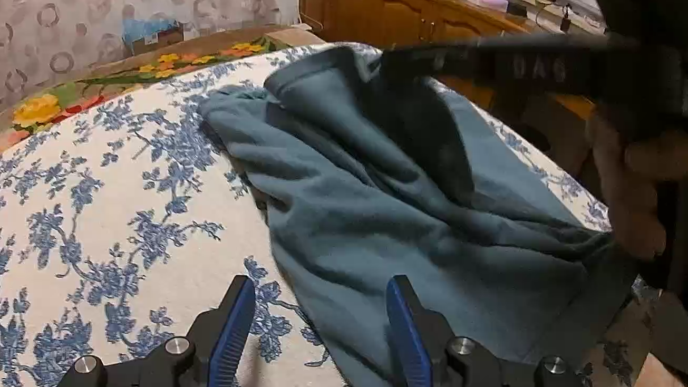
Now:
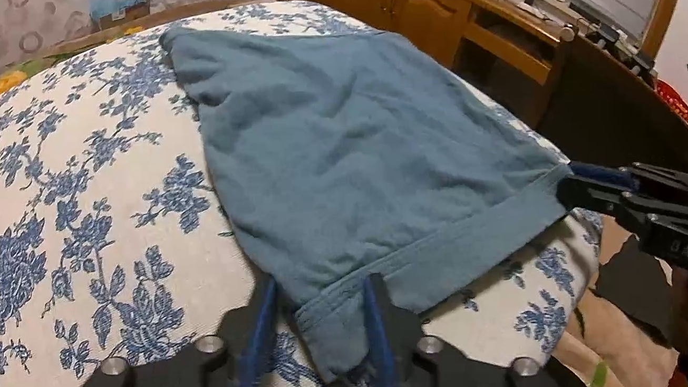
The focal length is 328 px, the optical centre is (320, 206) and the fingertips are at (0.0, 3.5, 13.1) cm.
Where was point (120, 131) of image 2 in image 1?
[171, 216]
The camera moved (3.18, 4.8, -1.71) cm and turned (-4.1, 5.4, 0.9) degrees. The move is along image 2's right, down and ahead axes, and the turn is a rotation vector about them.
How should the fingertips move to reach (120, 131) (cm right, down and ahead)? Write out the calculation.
Same point in image 1: (171, 216)
Lens distortion: too large to triangulate
Estimated depth: about 20.0 cm
Right of the camera: about -14.4 cm
Down from the camera: about -5.4 cm
Offset = (right, down, depth) - fingertips = (-14.4, -5.4, 20.0) - (0.0, 3.5, 13.1) = (-14.4, -8.9, 6.9) cm
Would the fingertips close on that exact spot? no
